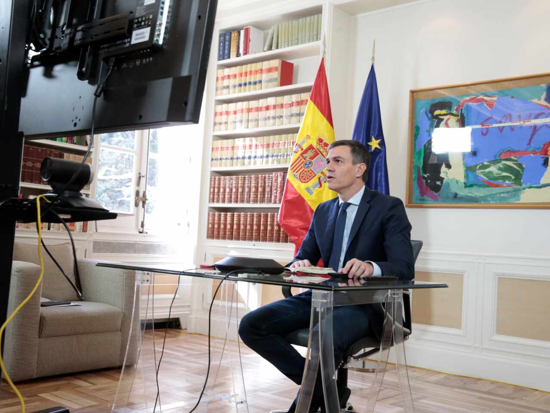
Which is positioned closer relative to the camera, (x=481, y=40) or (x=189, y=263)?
(x=481, y=40)

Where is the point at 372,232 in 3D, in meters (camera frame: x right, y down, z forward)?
(0.40, 0.11, 2.34)

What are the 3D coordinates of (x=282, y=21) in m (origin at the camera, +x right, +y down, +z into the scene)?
(0.07, -1.57, 4.79)

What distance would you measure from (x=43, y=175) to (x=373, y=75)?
2.97 metres

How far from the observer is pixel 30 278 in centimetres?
295

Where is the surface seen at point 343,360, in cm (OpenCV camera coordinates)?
(25, 56, 206)

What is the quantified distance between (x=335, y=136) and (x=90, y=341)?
7.45 ft

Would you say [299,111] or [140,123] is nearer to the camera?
[140,123]

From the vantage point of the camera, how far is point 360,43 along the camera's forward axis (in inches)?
175

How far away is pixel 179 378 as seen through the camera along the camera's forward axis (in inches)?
127

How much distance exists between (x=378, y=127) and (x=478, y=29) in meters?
0.93

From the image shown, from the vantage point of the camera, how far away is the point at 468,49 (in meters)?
3.88

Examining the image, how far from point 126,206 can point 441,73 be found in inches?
112

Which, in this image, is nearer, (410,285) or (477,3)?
(410,285)

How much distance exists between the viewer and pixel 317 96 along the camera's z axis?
13.5ft

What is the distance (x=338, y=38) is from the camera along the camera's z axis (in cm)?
434

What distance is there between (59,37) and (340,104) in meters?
3.14

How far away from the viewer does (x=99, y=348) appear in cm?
329

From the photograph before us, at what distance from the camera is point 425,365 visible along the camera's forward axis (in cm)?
384

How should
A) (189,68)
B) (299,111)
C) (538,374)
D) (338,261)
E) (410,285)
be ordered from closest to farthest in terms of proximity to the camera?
(189,68) < (410,285) < (338,261) < (538,374) < (299,111)

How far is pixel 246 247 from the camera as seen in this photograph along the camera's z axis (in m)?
4.63

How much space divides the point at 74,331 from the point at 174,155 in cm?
253

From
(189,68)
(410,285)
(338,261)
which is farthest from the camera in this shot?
(338,261)
